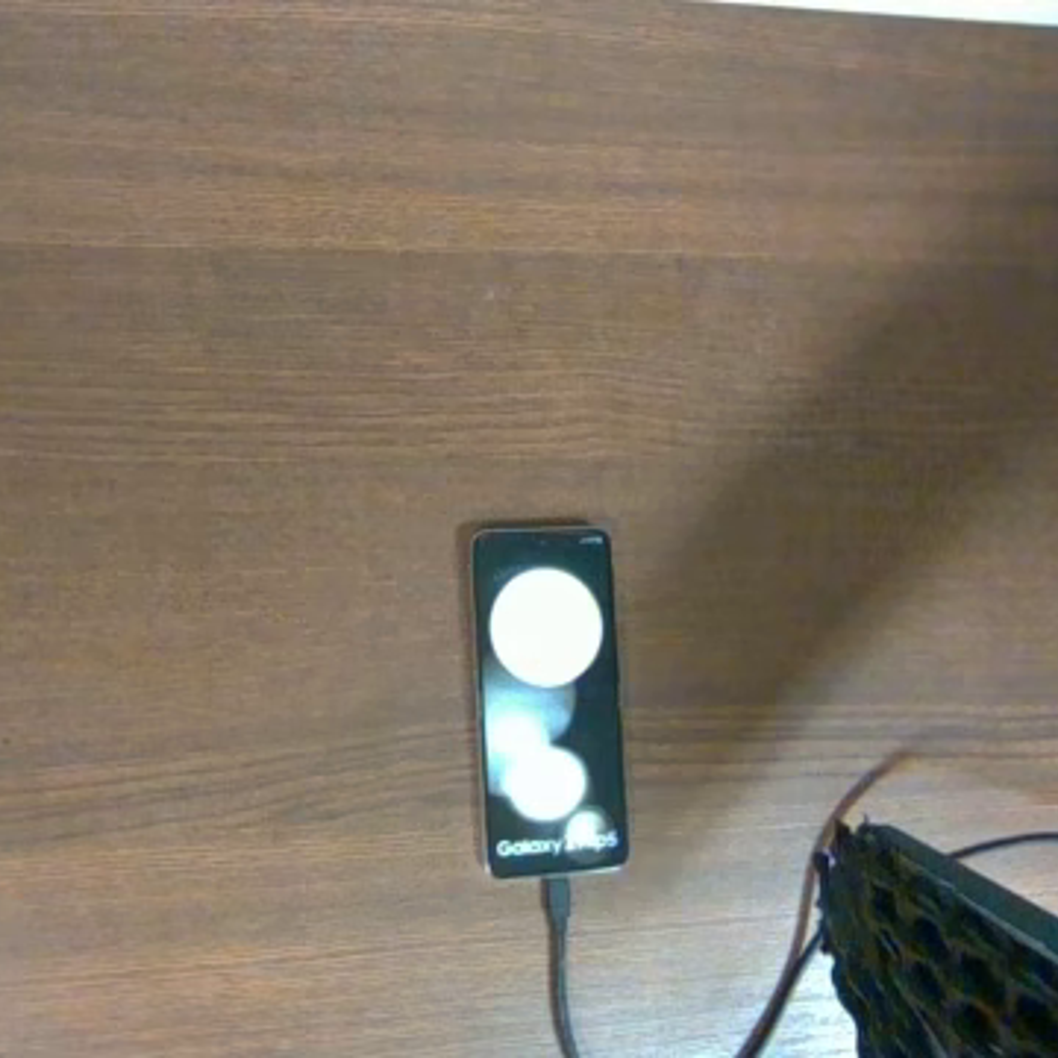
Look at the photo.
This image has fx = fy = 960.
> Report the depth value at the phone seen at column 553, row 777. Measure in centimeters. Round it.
Roughly 46 centimeters from the viewpoint.
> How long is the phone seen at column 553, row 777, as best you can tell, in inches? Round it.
About 6 inches.
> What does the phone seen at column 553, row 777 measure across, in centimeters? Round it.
That'd be about 7 centimeters.
